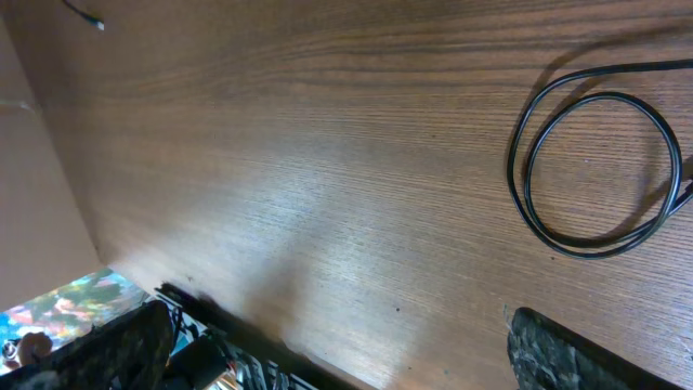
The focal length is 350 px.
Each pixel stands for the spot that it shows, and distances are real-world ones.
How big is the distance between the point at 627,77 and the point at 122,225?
2.488 feet

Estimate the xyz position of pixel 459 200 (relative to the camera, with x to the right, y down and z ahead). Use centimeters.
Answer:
(7.8, 0.5, 23.6)

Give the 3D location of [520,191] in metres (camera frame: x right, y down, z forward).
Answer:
(0.106, -0.002, 0.209)

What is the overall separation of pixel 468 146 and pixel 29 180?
2.984 feet

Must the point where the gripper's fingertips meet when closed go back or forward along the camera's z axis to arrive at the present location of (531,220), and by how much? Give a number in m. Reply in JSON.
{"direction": "forward", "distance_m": 0.116}

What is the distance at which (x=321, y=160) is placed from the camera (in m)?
0.30

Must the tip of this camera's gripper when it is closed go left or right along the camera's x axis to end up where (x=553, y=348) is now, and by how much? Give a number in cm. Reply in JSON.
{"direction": "right", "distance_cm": 4.6}

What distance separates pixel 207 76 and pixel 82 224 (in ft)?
2.32

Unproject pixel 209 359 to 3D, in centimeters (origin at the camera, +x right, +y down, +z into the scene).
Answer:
(-18.1, 22.3, 47.1)

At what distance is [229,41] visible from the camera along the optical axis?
319mm

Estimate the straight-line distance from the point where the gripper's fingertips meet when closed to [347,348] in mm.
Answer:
302

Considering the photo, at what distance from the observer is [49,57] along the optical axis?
605 mm

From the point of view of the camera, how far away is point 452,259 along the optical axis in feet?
0.84

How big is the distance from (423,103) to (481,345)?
0.18m

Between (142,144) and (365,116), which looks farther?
(142,144)

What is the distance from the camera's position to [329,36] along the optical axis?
0.25 m

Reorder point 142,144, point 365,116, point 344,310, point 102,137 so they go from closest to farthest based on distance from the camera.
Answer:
1. point 365,116
2. point 344,310
3. point 142,144
4. point 102,137

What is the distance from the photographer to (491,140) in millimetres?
210

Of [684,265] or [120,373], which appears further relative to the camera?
[684,265]

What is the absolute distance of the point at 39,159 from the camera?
74.9 cm

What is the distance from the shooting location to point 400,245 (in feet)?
0.92

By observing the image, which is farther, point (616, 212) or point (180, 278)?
point (180, 278)

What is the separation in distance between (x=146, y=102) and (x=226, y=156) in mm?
163

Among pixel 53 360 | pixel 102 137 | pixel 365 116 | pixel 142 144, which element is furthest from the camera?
pixel 102 137

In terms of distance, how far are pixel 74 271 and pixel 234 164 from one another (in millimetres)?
731

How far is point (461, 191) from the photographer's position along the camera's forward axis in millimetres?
232

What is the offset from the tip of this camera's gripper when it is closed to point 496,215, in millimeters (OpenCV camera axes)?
(98, -21, 129)
